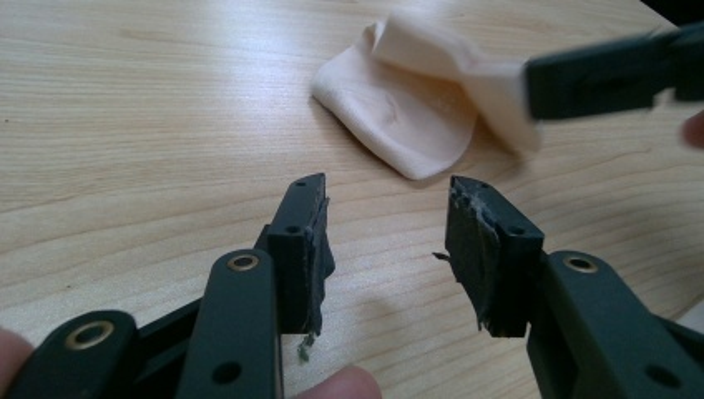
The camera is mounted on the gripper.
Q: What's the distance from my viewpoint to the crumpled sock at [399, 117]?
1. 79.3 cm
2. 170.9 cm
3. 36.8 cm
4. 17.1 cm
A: 4
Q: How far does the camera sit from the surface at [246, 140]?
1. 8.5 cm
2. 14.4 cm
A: 2
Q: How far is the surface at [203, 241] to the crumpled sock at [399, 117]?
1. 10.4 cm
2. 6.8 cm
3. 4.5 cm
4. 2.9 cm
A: 1
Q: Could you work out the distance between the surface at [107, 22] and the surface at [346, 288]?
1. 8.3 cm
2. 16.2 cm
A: 2
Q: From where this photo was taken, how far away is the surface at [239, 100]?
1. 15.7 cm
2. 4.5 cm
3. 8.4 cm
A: 1
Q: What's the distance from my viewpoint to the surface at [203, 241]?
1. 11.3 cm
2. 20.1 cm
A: 1
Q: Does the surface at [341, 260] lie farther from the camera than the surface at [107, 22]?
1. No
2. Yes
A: 1
